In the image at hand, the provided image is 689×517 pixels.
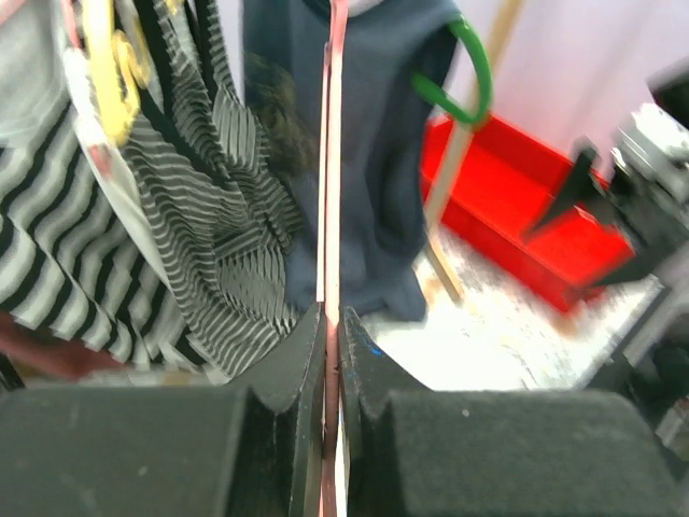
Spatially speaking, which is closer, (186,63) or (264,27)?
(186,63)

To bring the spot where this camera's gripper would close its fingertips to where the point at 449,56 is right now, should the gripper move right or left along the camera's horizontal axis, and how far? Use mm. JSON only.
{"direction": "right", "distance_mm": 89}

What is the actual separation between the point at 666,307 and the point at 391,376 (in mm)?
798

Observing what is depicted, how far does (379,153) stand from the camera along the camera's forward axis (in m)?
0.418

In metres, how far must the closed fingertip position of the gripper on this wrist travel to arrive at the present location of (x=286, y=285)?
0.345

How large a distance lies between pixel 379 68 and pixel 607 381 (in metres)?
0.517

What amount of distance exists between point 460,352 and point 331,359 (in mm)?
504

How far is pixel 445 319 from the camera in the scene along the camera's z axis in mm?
620

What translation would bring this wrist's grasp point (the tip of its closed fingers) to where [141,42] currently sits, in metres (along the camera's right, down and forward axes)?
(-0.127, -0.163, 0.125)

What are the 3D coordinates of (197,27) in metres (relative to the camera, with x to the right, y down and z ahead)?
(-0.150, -0.254, 0.453)

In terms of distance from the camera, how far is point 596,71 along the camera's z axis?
0.712 m

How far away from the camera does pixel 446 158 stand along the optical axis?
0.599m

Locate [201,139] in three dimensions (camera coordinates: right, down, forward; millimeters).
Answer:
(-120, -110, 375)

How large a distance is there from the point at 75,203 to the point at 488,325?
55.1 cm

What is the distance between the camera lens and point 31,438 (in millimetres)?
31

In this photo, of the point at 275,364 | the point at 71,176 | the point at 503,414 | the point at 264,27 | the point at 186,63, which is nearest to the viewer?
the point at 503,414

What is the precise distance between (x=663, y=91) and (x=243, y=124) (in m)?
0.408

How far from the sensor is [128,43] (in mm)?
260

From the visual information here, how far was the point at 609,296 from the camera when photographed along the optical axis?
681mm

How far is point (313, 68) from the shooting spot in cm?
44.3

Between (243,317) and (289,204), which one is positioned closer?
(243,317)

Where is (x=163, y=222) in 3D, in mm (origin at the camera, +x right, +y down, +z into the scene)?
(-144, -33, 350)

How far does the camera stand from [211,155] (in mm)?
395

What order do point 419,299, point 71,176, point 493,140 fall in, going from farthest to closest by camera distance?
point 493,140, point 419,299, point 71,176

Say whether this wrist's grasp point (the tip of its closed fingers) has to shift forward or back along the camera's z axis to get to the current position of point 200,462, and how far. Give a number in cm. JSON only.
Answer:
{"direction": "back", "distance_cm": 11.6}

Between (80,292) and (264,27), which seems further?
(264,27)

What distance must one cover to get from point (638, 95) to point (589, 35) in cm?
13.0
